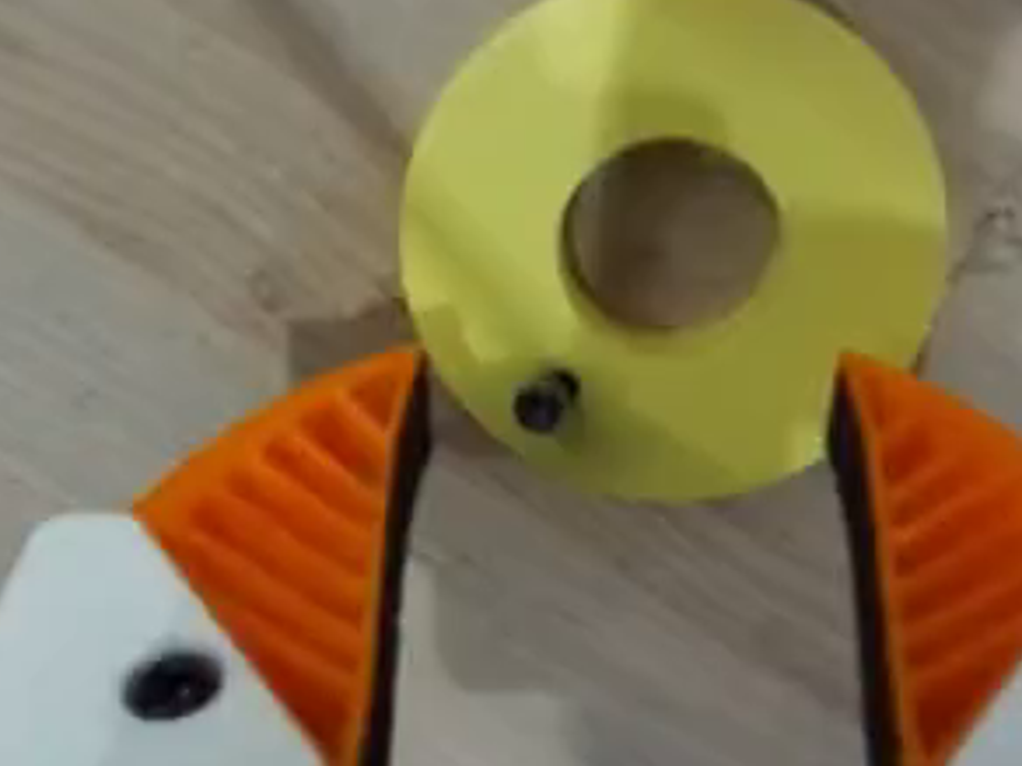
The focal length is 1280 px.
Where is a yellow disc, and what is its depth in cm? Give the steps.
Location: (663, 54)
Endpoints: (483, 423), (855, 38)
Size in the image = √((855 − 483)² + (423 − 38)²) = 535 px
Actual size ≈ 8.8 cm
Distance from the camera = focal length × actual size ÷ size in the image = 1280 × 8.8 ÷ 535 = 21.1 cm
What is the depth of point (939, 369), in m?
0.231
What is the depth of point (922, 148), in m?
0.204
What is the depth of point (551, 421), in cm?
20.8
